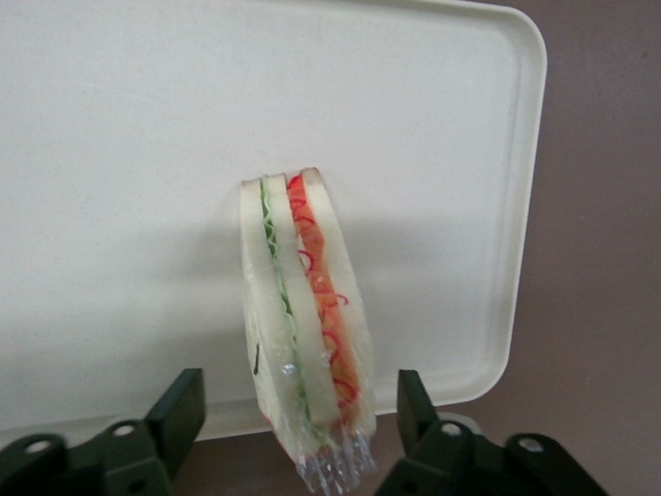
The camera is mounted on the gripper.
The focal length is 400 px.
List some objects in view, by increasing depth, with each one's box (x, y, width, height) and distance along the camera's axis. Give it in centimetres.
- wrapped sandwich: [241, 168, 135, 327], 17.1 cm
- white tray: [0, 0, 546, 441], 21.1 cm

